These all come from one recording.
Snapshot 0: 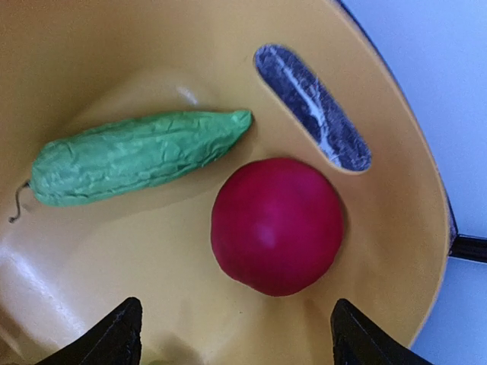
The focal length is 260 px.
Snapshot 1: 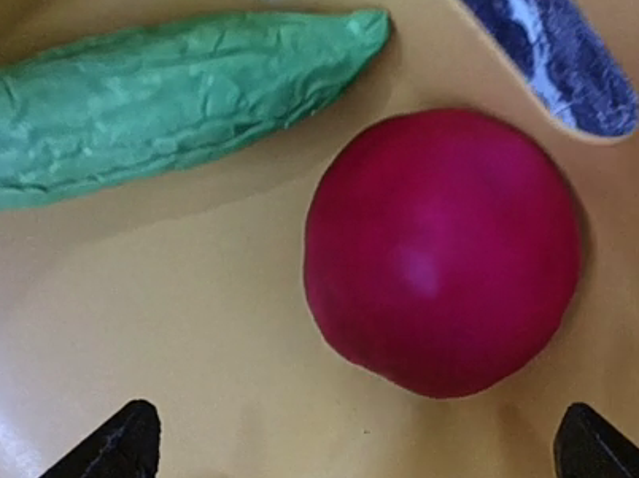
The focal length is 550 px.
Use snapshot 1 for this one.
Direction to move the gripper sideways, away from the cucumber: right.
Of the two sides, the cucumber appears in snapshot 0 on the left.
